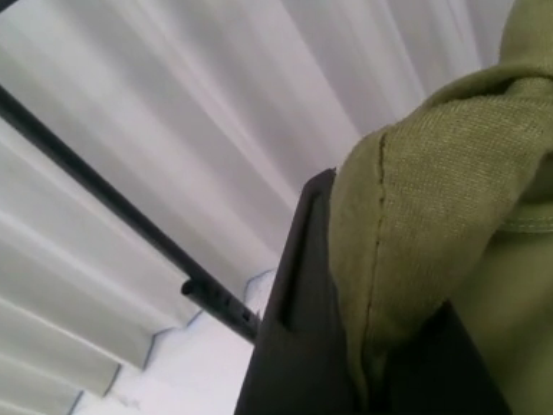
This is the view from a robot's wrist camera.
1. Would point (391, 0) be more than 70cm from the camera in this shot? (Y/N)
Y
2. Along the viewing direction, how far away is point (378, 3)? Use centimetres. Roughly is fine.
105cm
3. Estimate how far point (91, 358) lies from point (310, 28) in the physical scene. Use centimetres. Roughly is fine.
120cm
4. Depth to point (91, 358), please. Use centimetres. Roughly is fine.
151cm
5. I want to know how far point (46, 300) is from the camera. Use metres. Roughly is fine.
1.33m
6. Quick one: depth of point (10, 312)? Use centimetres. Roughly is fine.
131cm
